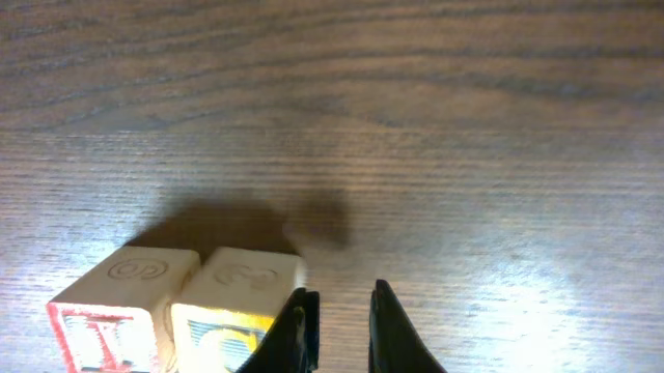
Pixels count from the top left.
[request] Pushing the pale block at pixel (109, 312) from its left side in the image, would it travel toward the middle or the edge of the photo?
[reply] the middle
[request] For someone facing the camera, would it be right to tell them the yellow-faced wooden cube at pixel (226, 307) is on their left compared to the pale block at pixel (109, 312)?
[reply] yes
